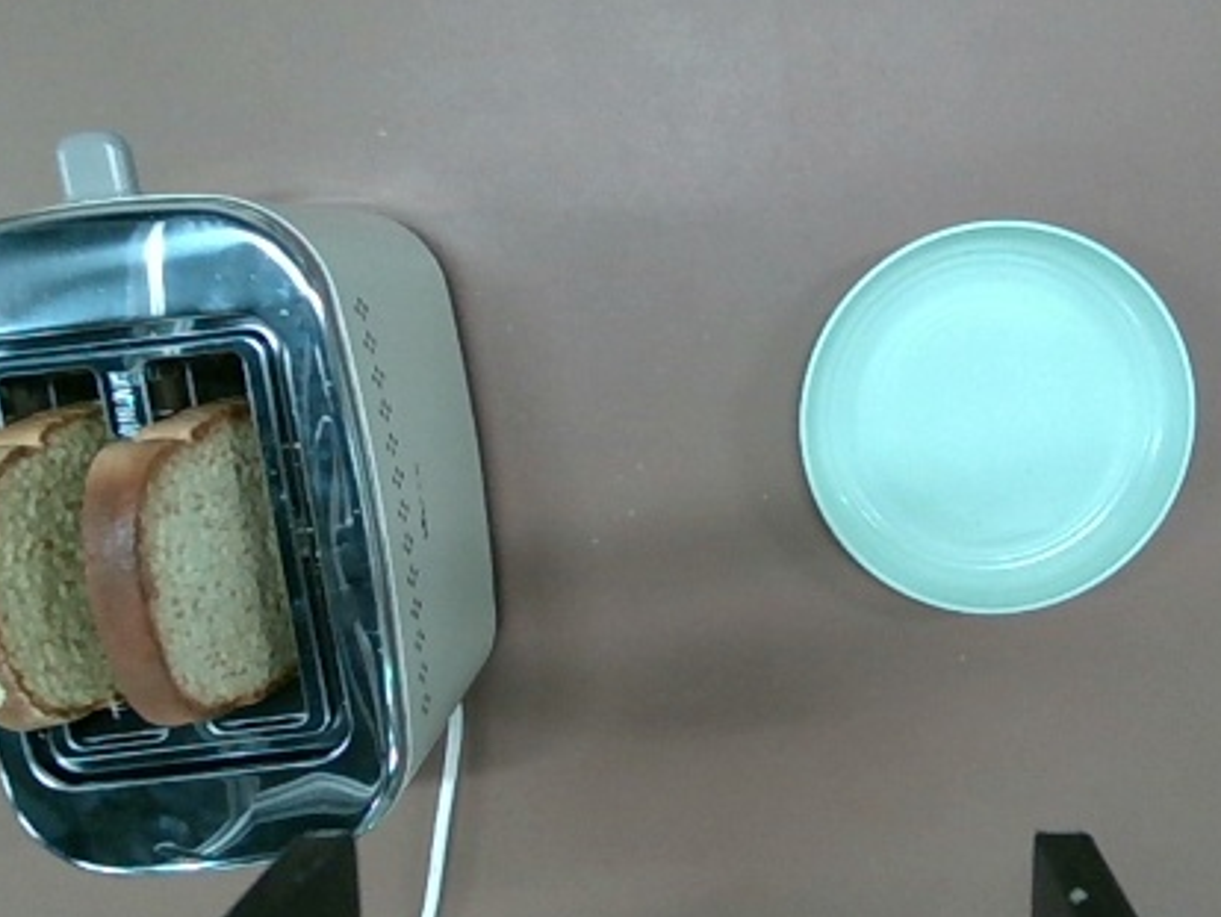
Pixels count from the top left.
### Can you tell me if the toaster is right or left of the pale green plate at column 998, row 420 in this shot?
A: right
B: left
B: left

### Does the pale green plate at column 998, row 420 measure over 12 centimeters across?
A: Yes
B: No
A: Yes

